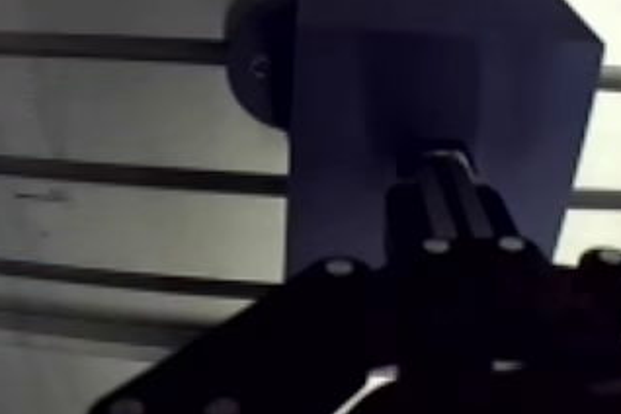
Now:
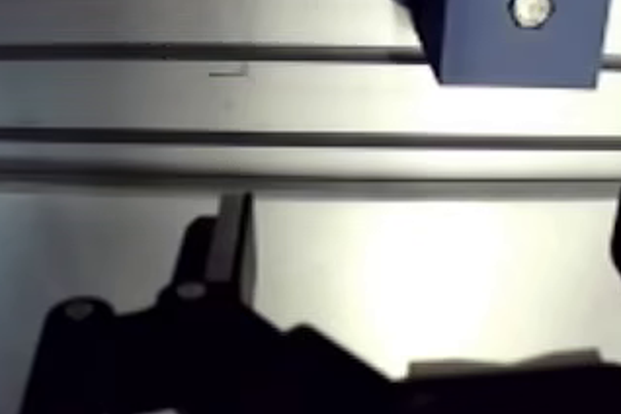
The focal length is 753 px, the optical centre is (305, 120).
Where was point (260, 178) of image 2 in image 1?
[98, 320]
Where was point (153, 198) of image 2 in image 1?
out of view
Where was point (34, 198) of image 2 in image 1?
out of view
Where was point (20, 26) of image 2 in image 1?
out of view
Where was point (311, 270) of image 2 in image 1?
out of view
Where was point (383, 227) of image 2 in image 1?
hidden
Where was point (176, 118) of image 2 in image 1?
out of view
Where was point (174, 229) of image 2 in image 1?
out of view
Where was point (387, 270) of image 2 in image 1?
out of view
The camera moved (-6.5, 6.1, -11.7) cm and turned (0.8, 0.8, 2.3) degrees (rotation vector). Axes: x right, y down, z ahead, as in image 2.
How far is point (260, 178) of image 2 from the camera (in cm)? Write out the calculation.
Same point in image 1: (98, 320)
Lens distortion: too large to triangulate
Depth by eye ≈ 42.1 cm
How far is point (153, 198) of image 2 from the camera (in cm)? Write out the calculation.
Same point in image 1: out of view, so can't triangulate
Depth by eye ≈ 40.8 cm
